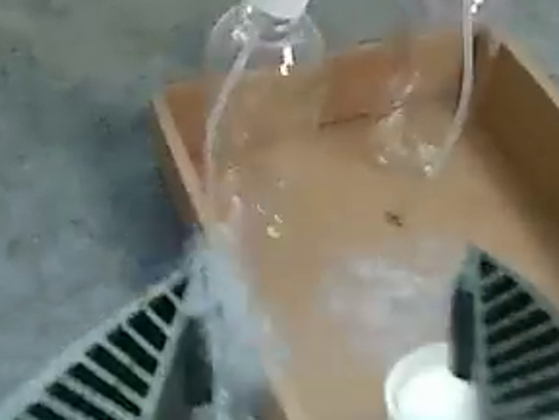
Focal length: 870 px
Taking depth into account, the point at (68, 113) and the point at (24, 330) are 4.0 inches apart.
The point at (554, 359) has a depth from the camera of 4.0 inches.
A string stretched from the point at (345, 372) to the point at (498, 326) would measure 7.7 inches.
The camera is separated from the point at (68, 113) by 14.2 inches.
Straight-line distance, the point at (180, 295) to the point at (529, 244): 9.4 inches.
